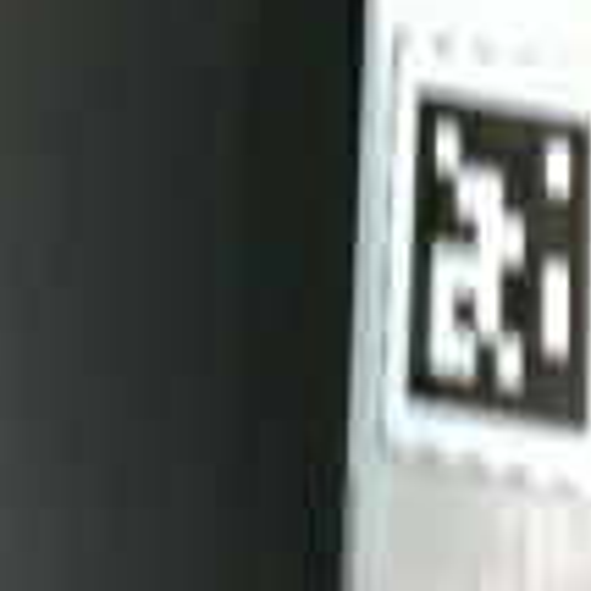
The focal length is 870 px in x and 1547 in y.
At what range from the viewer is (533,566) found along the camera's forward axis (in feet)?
0.296

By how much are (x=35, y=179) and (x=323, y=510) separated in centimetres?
4.9

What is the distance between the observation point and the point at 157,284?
0.125 metres

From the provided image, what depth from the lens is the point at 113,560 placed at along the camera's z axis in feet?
0.396

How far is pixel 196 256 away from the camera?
0.412 feet

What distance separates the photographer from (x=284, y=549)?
12.1 centimetres

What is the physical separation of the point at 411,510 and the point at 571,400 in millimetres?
18

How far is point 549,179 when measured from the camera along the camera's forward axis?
95mm

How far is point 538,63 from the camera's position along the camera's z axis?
0.097 m

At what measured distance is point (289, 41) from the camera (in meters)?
0.129

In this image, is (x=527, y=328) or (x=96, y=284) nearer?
(x=527, y=328)

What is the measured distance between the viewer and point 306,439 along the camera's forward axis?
122 millimetres

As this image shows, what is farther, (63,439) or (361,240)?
(63,439)

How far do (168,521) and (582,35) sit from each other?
6.5 centimetres

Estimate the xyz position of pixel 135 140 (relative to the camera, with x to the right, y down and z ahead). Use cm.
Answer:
(-2.3, -1.3, 12.8)

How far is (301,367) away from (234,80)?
1.03 inches

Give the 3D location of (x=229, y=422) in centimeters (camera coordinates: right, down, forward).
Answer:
(-0.9, 1.0, 12.3)

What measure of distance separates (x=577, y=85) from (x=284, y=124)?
0.045 metres

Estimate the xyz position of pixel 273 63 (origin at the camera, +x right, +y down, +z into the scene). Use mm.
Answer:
(-3, -19, 129)

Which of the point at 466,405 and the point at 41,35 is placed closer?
the point at 466,405
